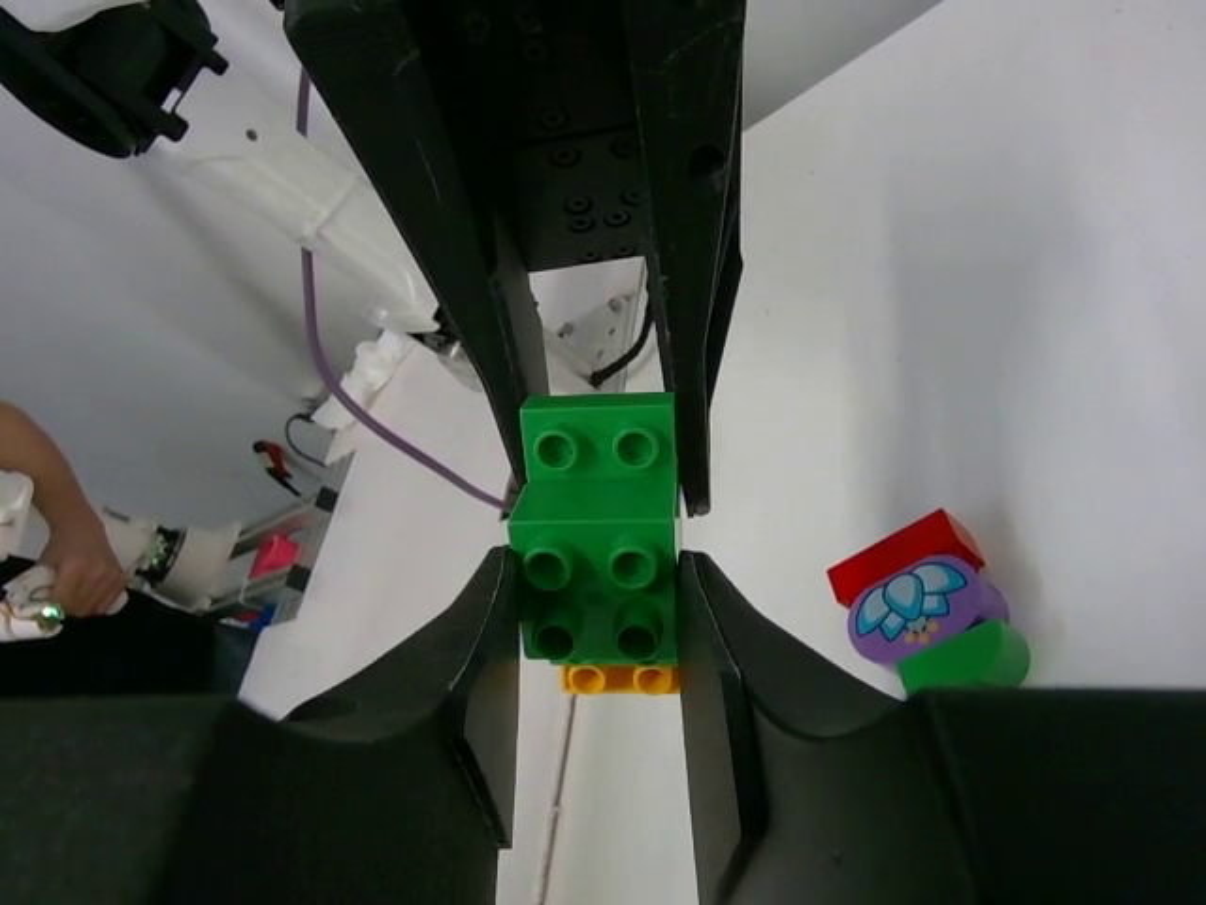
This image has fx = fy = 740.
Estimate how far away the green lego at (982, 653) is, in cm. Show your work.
Physical size ≈ 5.1 cm
Endpoints: (901, 661), (1028, 650)
Size in the image = √((1028 - 901)² + (661 - 650)²) = 127 px
Distance = focal length × physical size / size in the image = 740 × 5.1 / 127 = 29.7 cm
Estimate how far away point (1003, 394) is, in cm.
37.4
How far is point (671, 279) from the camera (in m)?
0.158
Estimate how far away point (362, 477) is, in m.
0.933
